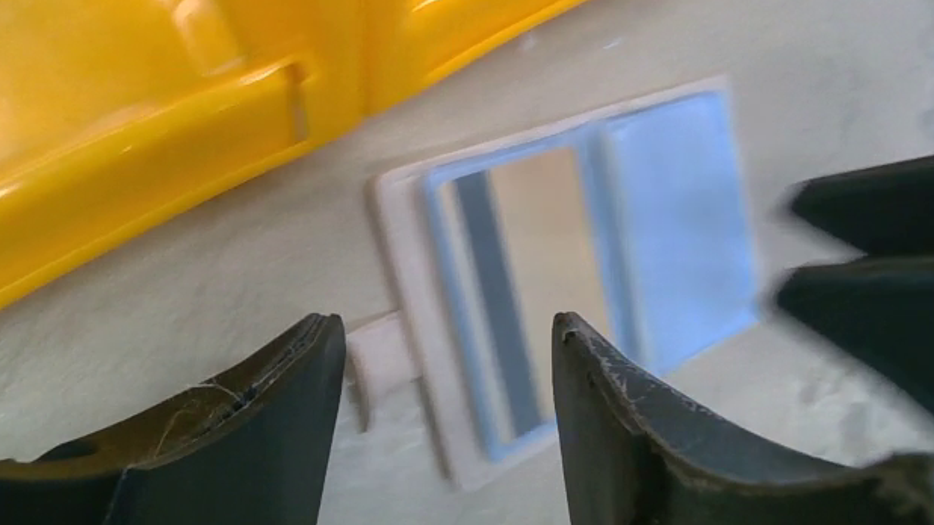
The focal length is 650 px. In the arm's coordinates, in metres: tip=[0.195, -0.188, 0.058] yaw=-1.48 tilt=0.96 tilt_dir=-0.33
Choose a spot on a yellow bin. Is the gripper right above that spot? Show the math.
Yellow bin: at (129, 20)
Going straight down, the gripper lands at: (366, 306)
Gap right in the picture ≈ -0.064 m
Gap up in the picture ≈ 0.073 m
Picture right, in the arm's axes = (cos(yaw), sin(yaw)) = (cos(-1.48), sin(-1.48)) = (0.091, -0.996)
Picture up, in the arm's axes = (-sin(yaw), cos(yaw)) = (0.996, 0.091)
Move = gap right · picture right + gap up · picture up = -0.064 · (0.091, -0.996) + 0.073 · (0.996, 0.091) = (0.067, 0.070) m
New position = tip + move = (0.195, -0.188) + (0.067, 0.070) = (0.262, -0.118) m
Distance to move = √(0.067² + 0.070²) = 0.097 m
Lined up (within 0.02 m)? 0.097 ≥ 0.02, so no
